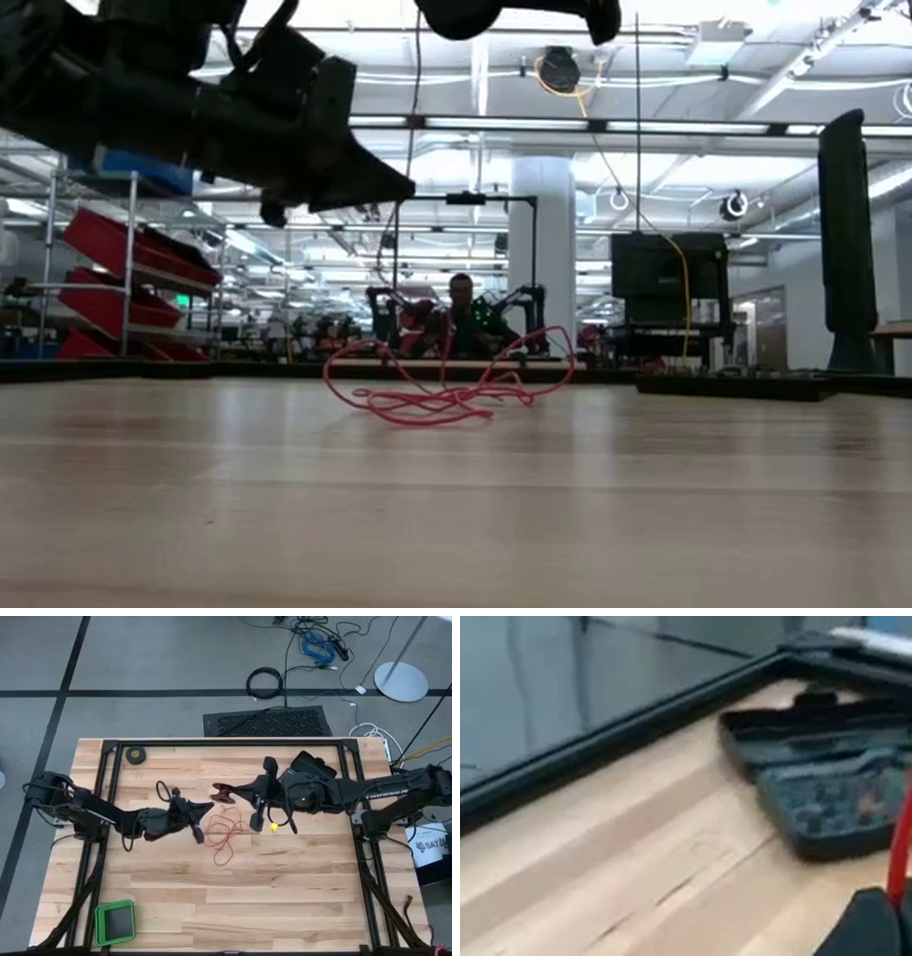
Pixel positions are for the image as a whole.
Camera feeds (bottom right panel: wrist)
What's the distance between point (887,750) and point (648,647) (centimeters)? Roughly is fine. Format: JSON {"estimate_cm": 279}
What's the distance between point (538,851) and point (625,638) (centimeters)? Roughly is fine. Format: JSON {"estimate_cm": 298}
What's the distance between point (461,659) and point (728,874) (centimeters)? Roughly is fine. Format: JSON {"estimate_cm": 287}
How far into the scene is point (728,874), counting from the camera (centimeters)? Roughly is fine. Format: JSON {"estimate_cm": 40}
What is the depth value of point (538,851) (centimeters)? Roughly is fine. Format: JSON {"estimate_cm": 43}
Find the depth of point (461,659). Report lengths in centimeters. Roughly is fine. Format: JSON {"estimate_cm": 309}
